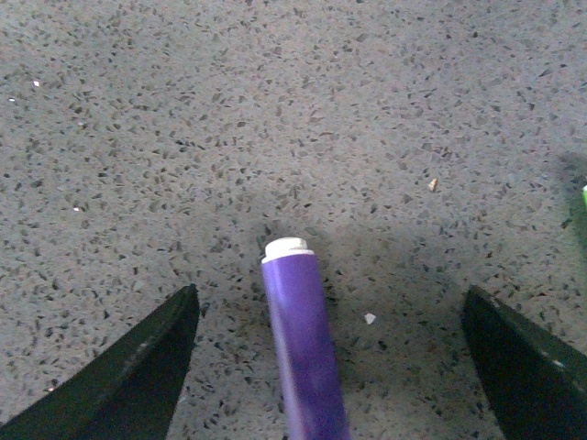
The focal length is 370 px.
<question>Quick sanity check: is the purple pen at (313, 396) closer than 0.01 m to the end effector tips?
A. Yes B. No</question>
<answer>B</answer>
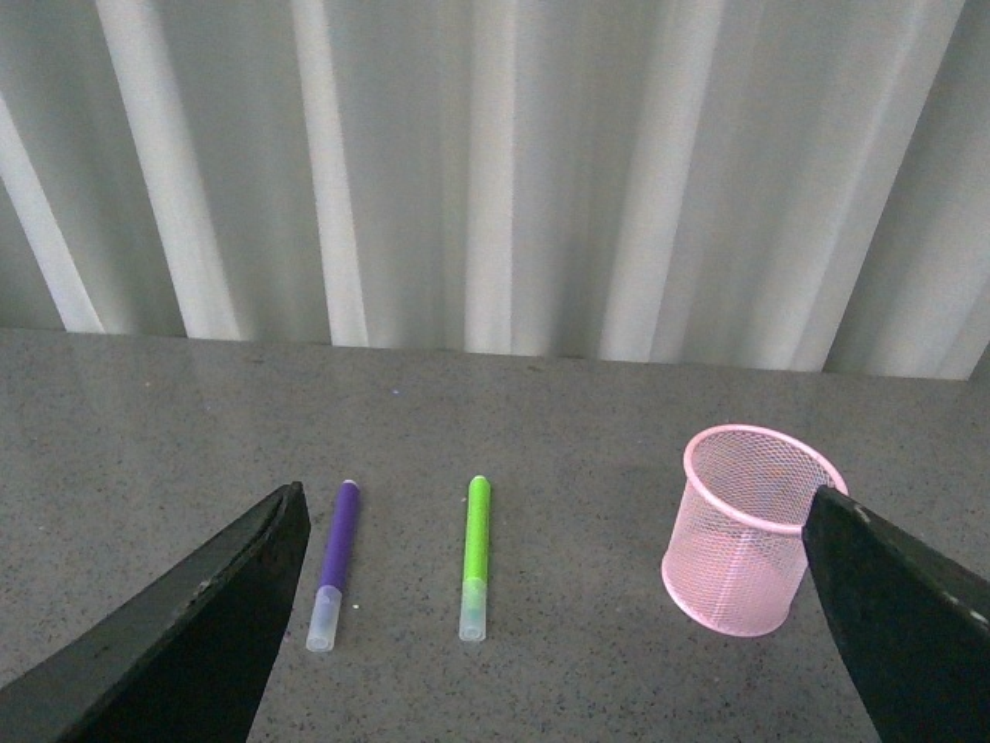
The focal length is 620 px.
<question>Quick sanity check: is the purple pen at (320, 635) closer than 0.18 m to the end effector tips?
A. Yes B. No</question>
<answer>B</answer>
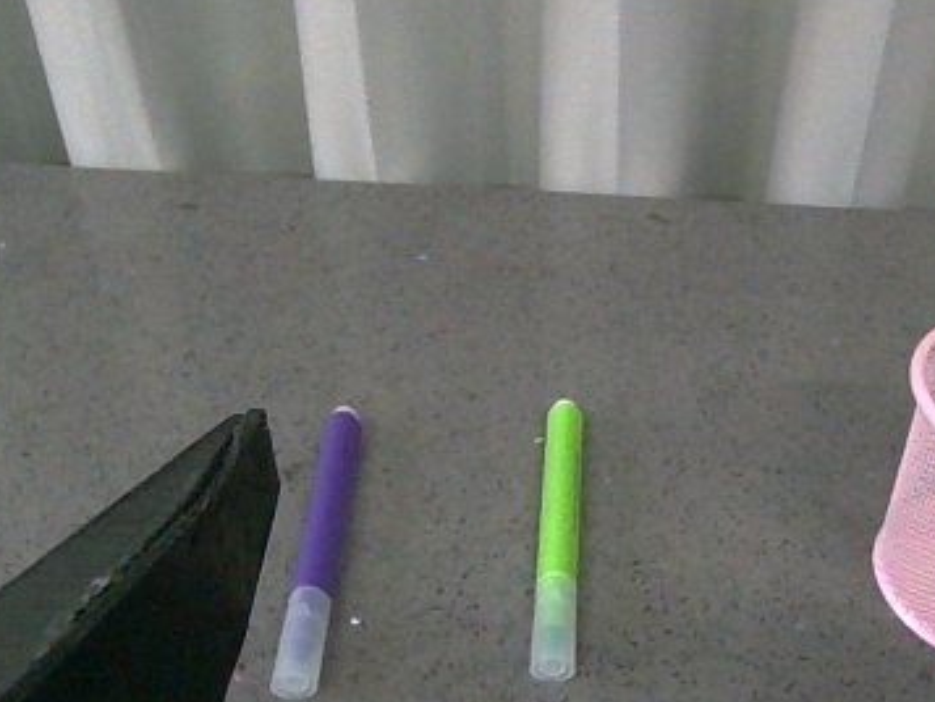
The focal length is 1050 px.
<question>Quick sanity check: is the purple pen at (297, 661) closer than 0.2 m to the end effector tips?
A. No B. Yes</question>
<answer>A</answer>
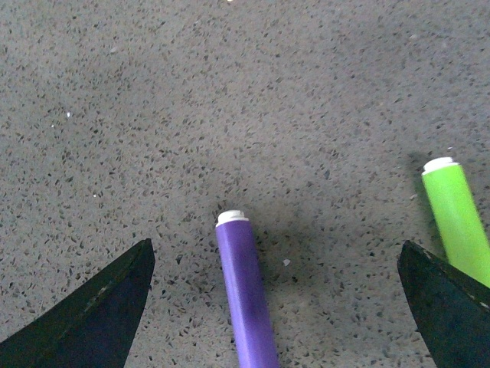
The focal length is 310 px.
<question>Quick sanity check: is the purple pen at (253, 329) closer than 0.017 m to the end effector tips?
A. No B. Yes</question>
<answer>A</answer>
